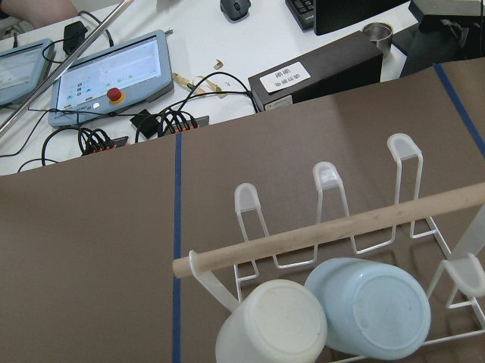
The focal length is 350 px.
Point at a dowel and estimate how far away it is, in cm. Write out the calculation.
Position in the image: (457, 200)
Endpoints: (339, 218), (344, 237)
Apparent size = √((344 − 339)² + (237 − 218)²) = 20 px
True size ≈ 1.2 cm
Distance = focal length × true size / apparent size = 350 × 1.2 / 20 = 21.0 cm
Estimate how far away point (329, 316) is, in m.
0.23
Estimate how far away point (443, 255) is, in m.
0.38
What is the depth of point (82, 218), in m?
0.52
